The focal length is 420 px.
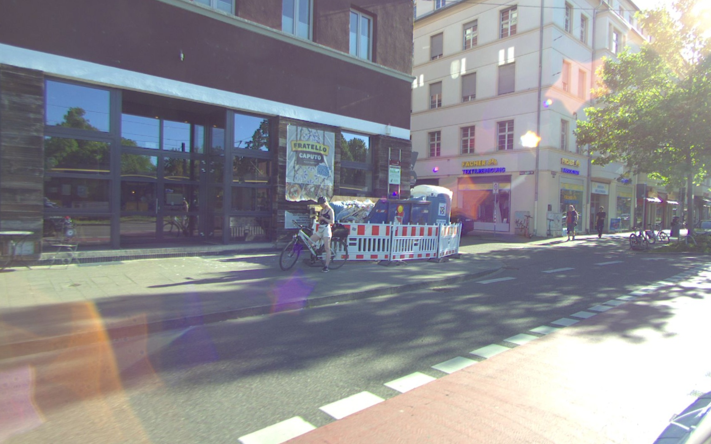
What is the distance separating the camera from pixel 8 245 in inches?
324

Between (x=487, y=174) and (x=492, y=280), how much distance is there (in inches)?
726

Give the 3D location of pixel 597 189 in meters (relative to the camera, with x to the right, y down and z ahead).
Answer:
(16.25, -2.12, 28.52)

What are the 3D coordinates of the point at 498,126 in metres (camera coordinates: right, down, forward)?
(8.99, -5.79, 26.39)

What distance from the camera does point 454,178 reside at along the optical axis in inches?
1138

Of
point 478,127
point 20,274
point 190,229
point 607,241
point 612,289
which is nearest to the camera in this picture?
point 20,274

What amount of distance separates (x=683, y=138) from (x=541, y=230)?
26.3ft

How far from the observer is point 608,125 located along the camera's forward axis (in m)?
22.9

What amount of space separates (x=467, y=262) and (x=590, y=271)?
3.16 metres

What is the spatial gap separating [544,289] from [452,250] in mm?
5164

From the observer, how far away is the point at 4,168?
8120 mm

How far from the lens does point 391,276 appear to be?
9.16 m

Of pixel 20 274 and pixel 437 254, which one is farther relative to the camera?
pixel 437 254

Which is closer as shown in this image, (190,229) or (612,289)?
(612,289)

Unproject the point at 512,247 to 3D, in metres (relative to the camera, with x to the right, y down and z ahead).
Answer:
(6.27, 0.97, 16.92)

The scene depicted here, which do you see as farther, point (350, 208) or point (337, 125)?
point (337, 125)

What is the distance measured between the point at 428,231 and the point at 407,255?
1.09 m

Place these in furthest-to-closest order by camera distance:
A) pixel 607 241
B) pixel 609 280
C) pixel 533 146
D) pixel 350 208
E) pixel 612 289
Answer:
pixel 533 146 → pixel 607 241 → pixel 350 208 → pixel 609 280 → pixel 612 289

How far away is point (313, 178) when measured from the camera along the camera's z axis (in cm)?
1305

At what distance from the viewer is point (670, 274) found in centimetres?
1073

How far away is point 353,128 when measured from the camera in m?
14.4

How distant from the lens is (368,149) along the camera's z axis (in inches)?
606

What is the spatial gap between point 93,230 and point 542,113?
23.1 meters
